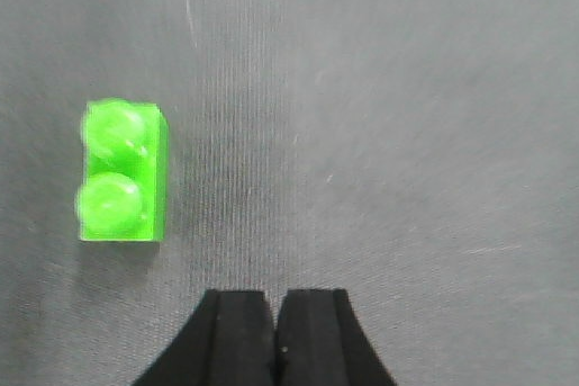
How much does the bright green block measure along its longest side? That's around 6.1 cm.
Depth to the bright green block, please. Its depth is about 24.3 cm.
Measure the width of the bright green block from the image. Roughly 3.8 cm.
